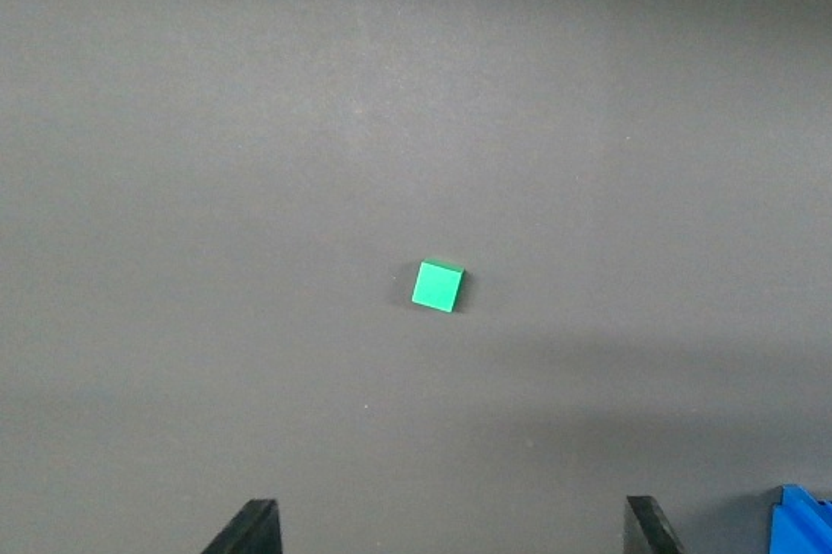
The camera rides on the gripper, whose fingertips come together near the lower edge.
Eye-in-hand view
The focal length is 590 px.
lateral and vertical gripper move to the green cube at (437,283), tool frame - 3.8cm to the left, 5.7cm up
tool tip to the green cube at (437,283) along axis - 36.0cm
